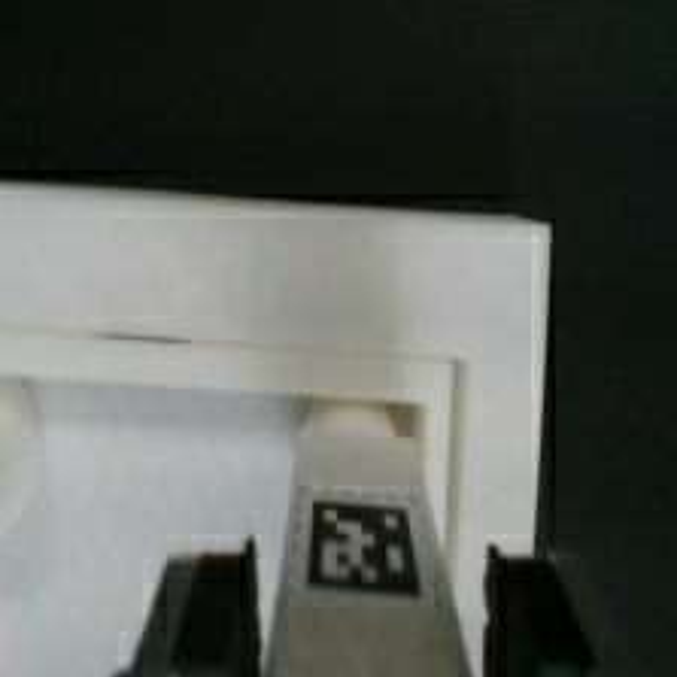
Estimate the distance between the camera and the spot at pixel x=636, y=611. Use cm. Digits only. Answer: 15.9
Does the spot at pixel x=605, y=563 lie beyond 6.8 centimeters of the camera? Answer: yes
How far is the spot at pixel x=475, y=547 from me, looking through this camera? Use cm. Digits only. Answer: 12.7
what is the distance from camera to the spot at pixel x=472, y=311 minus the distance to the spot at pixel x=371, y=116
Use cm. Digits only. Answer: -2.2
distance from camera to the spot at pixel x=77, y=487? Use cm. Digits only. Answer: 15.3
